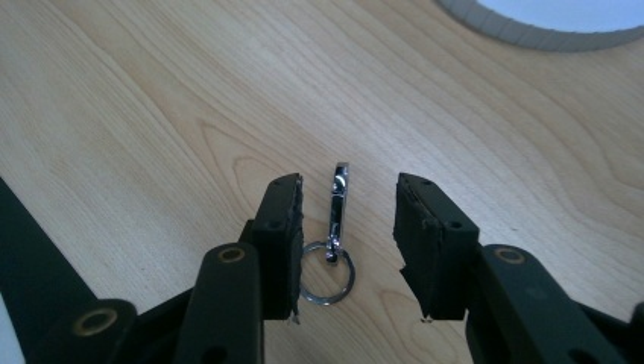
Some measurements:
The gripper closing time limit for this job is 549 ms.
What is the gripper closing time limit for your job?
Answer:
549 ms
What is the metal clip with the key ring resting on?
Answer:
It is resting on a light wood-grain surface.
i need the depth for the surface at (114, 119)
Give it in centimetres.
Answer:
18.5
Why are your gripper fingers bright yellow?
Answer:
They aren't yellow; your gripper fingers are black.
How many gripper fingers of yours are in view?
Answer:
Two
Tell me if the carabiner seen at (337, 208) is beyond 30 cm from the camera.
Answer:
Nope
